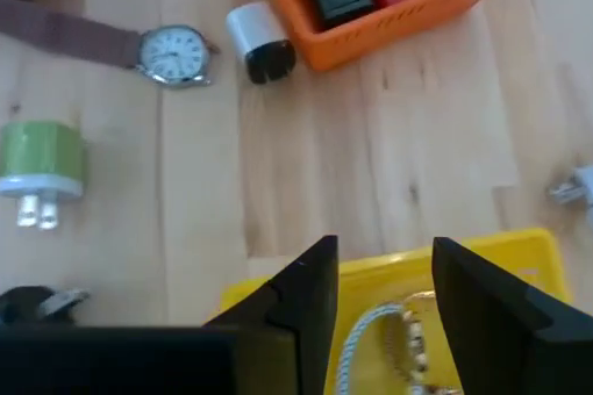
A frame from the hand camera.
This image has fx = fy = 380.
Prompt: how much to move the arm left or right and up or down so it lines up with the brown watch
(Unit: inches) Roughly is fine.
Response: Left: 5 in, up: 2 in.

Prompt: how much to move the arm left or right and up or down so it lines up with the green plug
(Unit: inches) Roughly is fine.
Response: Left: 6 in, up: 0 in.

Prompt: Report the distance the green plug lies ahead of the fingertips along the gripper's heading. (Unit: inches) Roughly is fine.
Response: 3 in.

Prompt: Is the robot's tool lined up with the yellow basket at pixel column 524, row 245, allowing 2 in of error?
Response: No.

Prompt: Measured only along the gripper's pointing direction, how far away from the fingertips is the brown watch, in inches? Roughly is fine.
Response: 6 in.

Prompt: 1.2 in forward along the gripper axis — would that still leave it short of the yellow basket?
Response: Yes.

